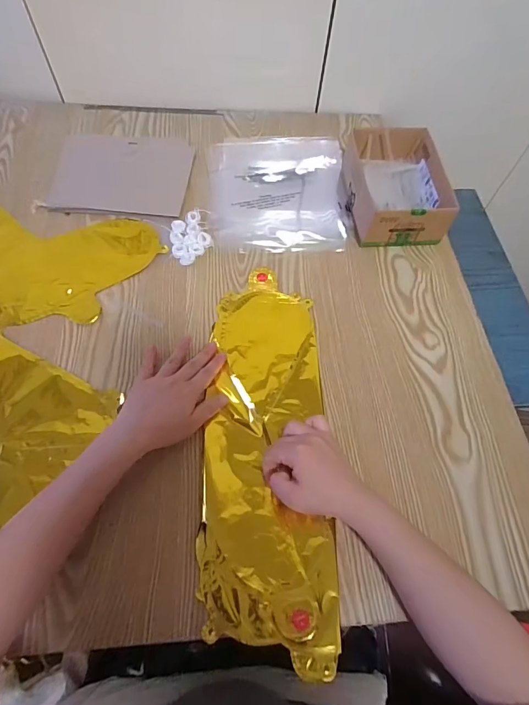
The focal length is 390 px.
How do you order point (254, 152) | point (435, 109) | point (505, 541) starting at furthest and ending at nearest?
point (435, 109) → point (254, 152) → point (505, 541)

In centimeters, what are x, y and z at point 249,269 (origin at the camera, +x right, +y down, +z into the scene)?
(-2.1, -11.9, 56.0)

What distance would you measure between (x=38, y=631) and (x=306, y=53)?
879mm

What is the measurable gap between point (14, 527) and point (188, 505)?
154 millimetres

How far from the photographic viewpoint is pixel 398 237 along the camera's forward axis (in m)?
0.576

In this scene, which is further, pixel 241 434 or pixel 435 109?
pixel 435 109

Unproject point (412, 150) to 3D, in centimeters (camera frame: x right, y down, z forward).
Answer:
(24.3, -33.2, 64.4)

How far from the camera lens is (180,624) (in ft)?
1.182

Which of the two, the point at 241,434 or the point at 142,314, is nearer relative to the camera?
the point at 241,434

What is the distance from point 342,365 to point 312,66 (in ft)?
1.830

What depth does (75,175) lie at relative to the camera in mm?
625

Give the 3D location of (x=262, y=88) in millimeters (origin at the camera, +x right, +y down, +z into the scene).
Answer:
(-4, -490, 725)

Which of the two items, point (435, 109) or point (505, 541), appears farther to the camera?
point (435, 109)

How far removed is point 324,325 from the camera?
52.5 cm

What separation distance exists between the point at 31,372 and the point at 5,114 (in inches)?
20.72

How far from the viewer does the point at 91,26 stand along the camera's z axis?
2.071ft

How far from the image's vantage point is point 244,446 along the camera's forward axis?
0.439 metres

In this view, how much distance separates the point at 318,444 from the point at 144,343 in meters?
0.251

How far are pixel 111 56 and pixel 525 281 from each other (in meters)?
1.399

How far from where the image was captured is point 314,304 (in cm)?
53.7

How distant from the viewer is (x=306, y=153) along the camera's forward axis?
690mm

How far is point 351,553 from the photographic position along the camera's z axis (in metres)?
0.397

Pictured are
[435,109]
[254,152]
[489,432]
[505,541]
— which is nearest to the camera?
[505,541]
